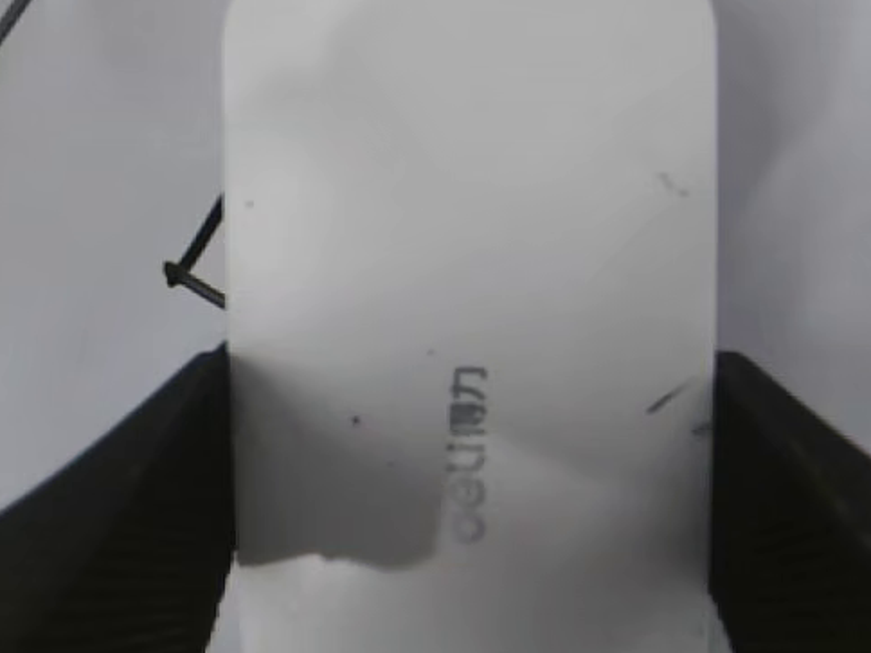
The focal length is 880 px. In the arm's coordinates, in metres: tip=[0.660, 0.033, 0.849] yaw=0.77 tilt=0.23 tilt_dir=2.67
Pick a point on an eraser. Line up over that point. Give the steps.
Eraser: pixel (472, 222)
Spot straight below the gripper: (465, 409)
Gap right in the image ≈ 0.002 m
Gap up in the image ≈ 0.028 m
Image right, in the arm's axes = (cos(yaw), sin(yaw)) = (cos(0.77), sin(0.77)) = (0.718, 0.696)
Image up, in the arm's axes = (-sin(yaw), cos(yaw)) = (-0.696, 0.718)
Move = gap right * image right + gap up * image up = 0.002 * (0.718, 0.696) + 0.028 * (-0.696, 0.718) = (-0.018, 0.021) m
Target = tip + move = (0.660, 0.033) + (-0.018, 0.021) = (0.642, 0.054) m
Length of the move = sqrt((-0.018)^2 + 0.021^2) = 0.028 m
Already lined up (within 0.02 m)? 0.028 >= 0.02, so no
